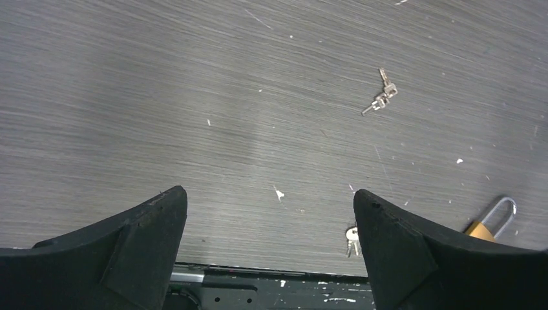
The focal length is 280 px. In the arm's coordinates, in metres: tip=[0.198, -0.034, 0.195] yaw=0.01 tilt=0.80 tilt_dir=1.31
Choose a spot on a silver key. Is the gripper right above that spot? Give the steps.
Silver key: pixel (351, 238)
Spot straight below the gripper: (228, 155)
Offset right in the picture ~ 0.165 m
Offset up in the picture ~ -0.119 m
Picture right, in the arm's axes = (cos(yaw), sin(yaw)) = (cos(0.01), sin(0.01)) = (1.000, 0.010)
Picture up, in the arm's axes = (-sin(yaw), cos(yaw)) = (-0.010, 1.000)
Move = offset right * picture right + offset up * picture up = 0.165 * (1.000, 0.010) + (-0.119) * (-0.010, 1.000) = (0.166, -0.117) m
Target = tip + move = (0.198, -0.034) + (0.166, -0.117) = (0.364, -0.151) m
Length of the move = sqrt(0.166**2 + (-0.117)**2) = 0.203 m
Lined up (within 0.02 m)? 0.203 >= 0.02, so no
